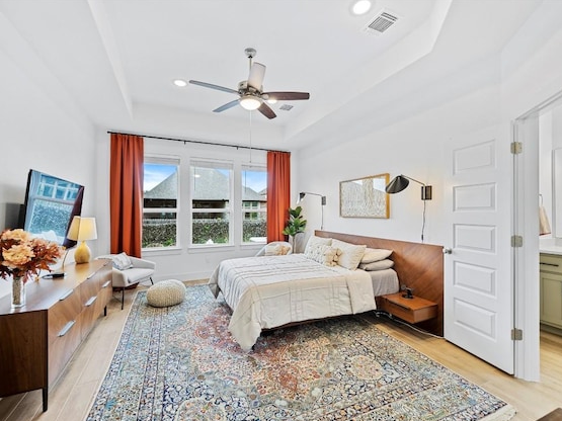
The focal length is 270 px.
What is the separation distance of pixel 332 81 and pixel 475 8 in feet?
6.07

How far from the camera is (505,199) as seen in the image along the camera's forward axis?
89.5 inches

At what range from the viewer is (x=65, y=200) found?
9.26 feet

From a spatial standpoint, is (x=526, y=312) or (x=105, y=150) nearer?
(x=526, y=312)

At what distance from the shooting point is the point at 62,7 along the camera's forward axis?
1.79 m

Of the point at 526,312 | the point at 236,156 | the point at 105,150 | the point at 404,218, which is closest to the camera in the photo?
the point at 526,312

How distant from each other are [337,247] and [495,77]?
244 cm

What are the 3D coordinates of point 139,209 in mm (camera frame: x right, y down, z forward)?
(-2435, -8, 4576)

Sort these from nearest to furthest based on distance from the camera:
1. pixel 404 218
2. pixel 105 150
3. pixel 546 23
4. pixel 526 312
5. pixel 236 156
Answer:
pixel 546 23
pixel 526 312
pixel 404 218
pixel 105 150
pixel 236 156

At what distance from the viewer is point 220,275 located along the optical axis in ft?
12.2

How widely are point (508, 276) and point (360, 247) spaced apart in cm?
151

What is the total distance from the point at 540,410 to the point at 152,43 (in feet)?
14.3

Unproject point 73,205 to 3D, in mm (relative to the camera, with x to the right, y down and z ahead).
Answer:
(-2386, -52, 3050)

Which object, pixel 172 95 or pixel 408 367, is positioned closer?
pixel 408 367

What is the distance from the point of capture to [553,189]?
10.8 feet

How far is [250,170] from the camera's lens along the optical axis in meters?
5.64

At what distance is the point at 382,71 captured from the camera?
9.35ft

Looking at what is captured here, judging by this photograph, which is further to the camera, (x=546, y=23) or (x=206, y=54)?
(x=206, y=54)

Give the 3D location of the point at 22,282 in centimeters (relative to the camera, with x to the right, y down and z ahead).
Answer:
(-177, 50, 181)

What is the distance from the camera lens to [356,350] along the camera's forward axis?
8.54ft

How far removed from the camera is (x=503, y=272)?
229cm

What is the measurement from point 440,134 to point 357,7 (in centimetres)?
162

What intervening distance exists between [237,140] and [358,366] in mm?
4058
